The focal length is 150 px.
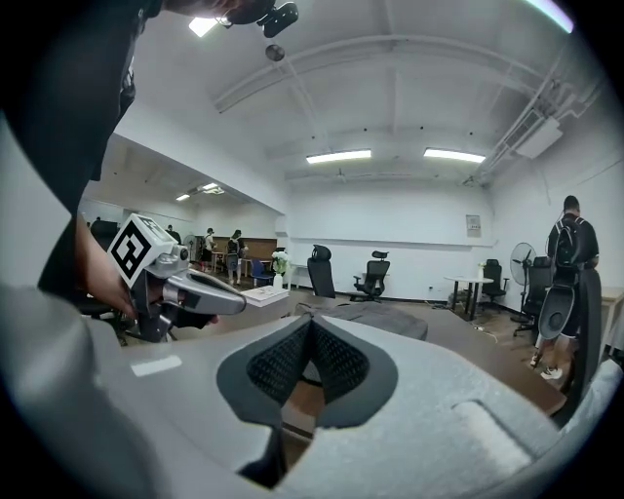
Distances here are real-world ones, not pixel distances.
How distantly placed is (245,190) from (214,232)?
11.071 feet

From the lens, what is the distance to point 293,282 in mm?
4091

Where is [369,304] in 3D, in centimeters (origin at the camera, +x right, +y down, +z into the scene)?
(24.9, 26.3, 59.2)

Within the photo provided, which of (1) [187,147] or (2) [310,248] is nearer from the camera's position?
(1) [187,147]

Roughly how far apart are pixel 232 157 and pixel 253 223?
241.9cm

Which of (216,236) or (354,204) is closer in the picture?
(354,204)

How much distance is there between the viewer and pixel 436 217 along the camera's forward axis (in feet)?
9.093

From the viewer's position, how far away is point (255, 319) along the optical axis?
0.525 metres

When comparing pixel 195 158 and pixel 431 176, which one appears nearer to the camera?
pixel 195 158

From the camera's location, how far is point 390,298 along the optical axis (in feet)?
10.134

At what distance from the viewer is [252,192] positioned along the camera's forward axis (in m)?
2.859

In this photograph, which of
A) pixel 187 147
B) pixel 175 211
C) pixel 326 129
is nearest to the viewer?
pixel 187 147

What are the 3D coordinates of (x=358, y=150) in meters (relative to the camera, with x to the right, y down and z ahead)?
(0.766, -1.550, 2.133)

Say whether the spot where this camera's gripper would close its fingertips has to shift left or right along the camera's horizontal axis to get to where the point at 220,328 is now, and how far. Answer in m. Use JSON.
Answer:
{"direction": "left", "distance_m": 0.292}

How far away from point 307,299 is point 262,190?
9.729 ft

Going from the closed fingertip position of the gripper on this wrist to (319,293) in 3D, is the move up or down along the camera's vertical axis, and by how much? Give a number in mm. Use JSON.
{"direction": "down", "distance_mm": 396}

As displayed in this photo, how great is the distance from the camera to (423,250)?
288.7 centimetres

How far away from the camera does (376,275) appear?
2.552 m

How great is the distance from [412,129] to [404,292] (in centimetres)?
335.9

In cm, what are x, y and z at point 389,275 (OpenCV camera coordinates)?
(180.0, 71.8, 314.9)

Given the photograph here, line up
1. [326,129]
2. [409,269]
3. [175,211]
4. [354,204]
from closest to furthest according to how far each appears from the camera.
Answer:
1. [326,129]
2. [409,269]
3. [354,204]
4. [175,211]

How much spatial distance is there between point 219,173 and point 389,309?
288.3 cm

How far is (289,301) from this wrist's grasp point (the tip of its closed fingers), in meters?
0.748

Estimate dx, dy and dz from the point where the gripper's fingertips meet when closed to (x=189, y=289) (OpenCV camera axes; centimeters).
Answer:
(-13.1, -0.1, 2.8)

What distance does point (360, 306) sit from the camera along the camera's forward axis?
1.923ft

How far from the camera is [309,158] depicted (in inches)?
97.31

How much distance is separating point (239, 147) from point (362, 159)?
102.50 inches
